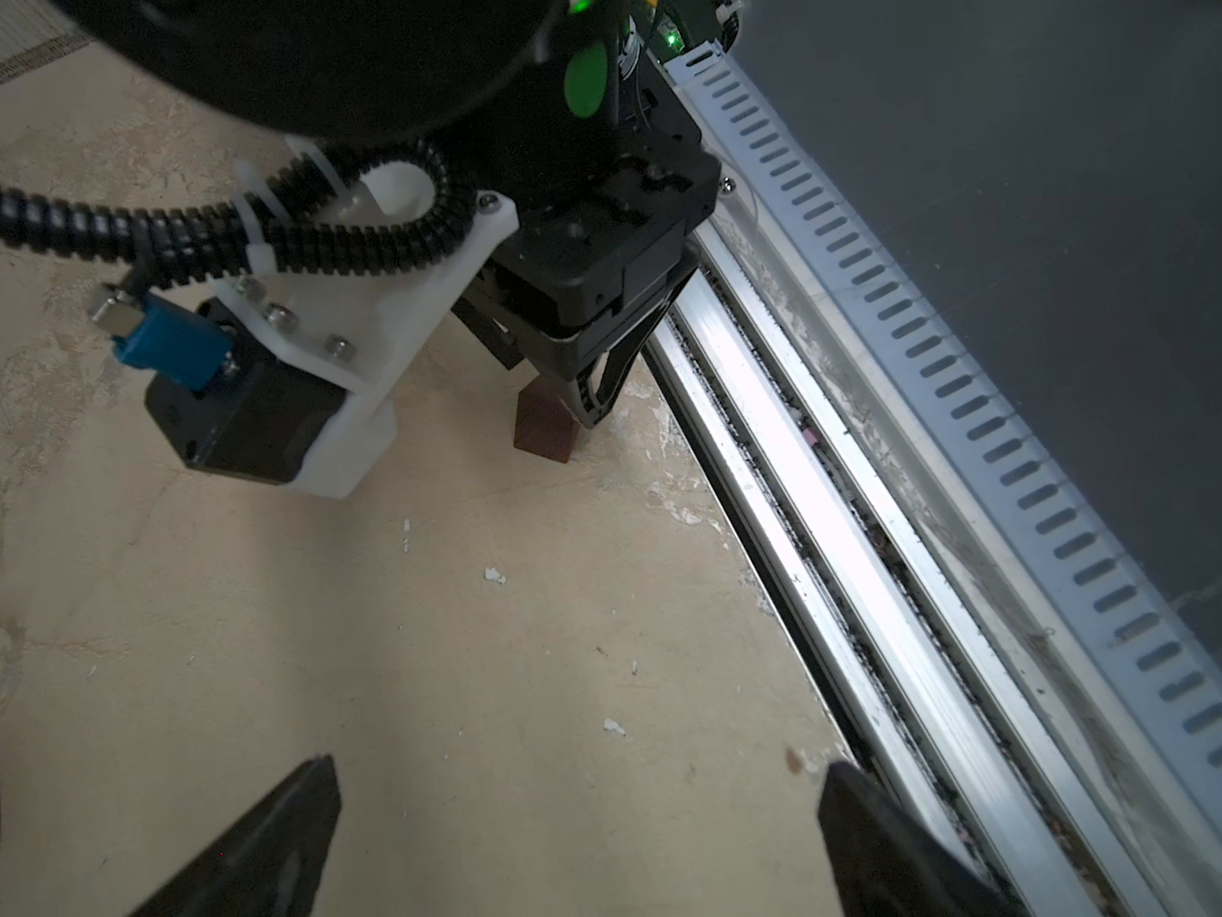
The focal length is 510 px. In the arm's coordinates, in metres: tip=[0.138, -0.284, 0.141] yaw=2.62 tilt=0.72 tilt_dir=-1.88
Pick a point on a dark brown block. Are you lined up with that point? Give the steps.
Dark brown block: at (544, 418)
Where the gripper would land, going straight down: (630, 642)
Error right in the picture ≈ -0.041 m
Error up in the picture ≈ 0.099 m
Picture right, in the arm's axes = (cos(yaw), sin(yaw)) = (cos(2.62), sin(2.62)) = (-0.867, 0.498)
Picture up, in the arm's axes = (-sin(yaw), cos(yaw)) = (-0.498, -0.867)
Move = error right × picture right + error up × picture up = -0.041 × (-0.867, 0.498) + 0.099 × (-0.498, -0.867) = (-0.014, -0.106) m
Goal = tip + move = (0.138, -0.284) + (-0.014, -0.106) = (0.124, -0.390) m
Distance to move = √((-0.014)² + (-0.106)²) = 0.107 m
Lined up (within 0.02 m)? 0.107 ≥ 0.02, so no
